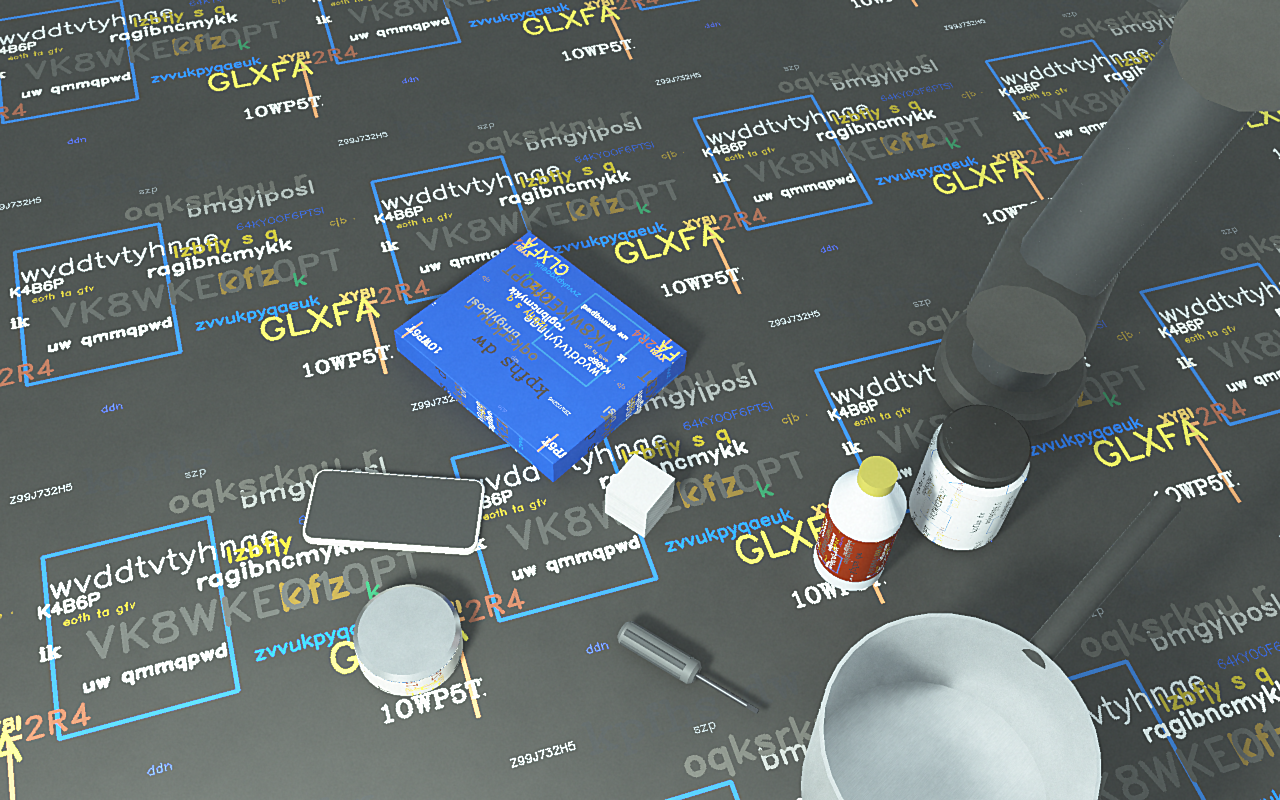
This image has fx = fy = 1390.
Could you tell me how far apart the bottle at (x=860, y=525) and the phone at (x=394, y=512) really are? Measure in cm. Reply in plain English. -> The real-world distance between the bottle at (x=860, y=525) and the phone at (x=394, y=512) is approximately 39.7 centimeters.
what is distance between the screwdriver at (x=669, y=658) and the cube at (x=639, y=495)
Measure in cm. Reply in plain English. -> The screwdriver at (x=669, y=658) and the cube at (x=639, y=495) sit about 14.3 centimeters from each other.
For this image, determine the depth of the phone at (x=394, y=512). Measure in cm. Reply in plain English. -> The range from the camera to the phone at (x=394, y=512) is 119.7 centimeters.
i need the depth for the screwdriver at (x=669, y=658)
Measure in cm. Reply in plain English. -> In camera coordinates, the screwdriver at (x=669, y=658) has a depth of 111.6 centimeters.
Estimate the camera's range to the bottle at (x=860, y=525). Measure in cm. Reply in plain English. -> The distance between the camera and the bottle at (x=860, y=525) comes out to 110.1 centimeters.
